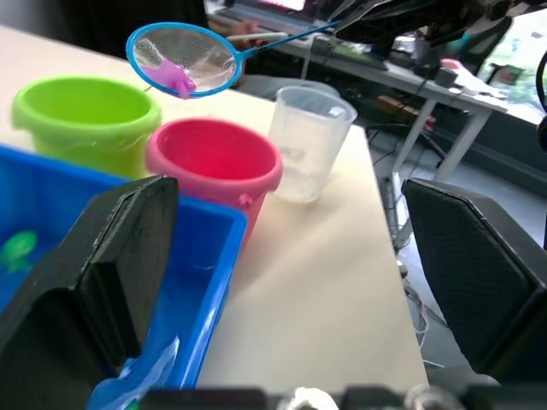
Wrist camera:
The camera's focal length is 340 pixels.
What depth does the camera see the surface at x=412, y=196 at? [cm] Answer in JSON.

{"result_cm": 9.6}

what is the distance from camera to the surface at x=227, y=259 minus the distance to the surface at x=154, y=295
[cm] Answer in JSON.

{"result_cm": 13.1}

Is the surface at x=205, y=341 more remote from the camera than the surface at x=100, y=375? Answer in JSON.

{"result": true}

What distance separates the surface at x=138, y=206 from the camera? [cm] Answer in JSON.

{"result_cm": 6.9}

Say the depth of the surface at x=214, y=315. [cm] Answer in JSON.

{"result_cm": 18.1}

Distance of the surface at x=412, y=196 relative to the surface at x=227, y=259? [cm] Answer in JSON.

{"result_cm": 13.7}

